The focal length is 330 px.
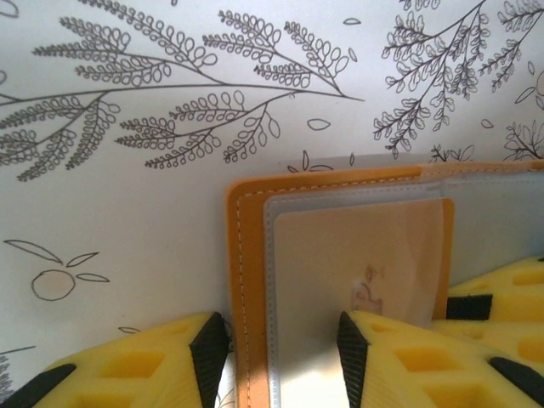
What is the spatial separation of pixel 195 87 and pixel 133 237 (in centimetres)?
3.9

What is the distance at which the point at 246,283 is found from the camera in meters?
0.088

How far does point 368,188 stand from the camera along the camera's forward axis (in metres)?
0.093

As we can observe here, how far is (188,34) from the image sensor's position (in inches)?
2.90

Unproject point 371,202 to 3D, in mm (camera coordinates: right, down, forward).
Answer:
(28, -1, 94)

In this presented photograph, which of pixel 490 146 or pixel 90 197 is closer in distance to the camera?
pixel 90 197

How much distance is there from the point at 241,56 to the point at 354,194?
46 mm

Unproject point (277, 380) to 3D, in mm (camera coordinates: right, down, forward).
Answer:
(1, 52, 98)

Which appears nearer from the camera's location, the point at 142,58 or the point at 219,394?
the point at 142,58

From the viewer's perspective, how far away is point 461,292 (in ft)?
0.345

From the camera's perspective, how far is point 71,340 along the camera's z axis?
81 mm

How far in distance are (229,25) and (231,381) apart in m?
0.097

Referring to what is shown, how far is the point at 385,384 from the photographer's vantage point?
0.187 ft

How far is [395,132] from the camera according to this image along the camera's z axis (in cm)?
9.7

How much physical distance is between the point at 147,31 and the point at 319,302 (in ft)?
0.264

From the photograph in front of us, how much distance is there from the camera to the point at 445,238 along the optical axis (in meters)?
0.103

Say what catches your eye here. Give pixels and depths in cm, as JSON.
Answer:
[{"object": "yellowish translucent credit card", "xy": [365, 255], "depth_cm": 9.6}, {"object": "orange card holder", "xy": [247, 255], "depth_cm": 8.6}]
